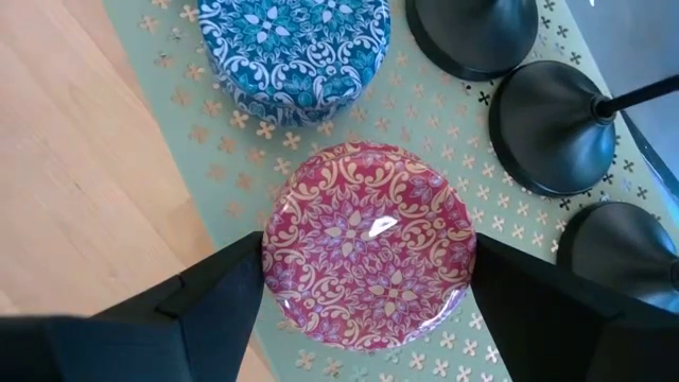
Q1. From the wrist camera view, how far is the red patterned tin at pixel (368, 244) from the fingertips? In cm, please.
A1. 1.7 centimeters, roughly.

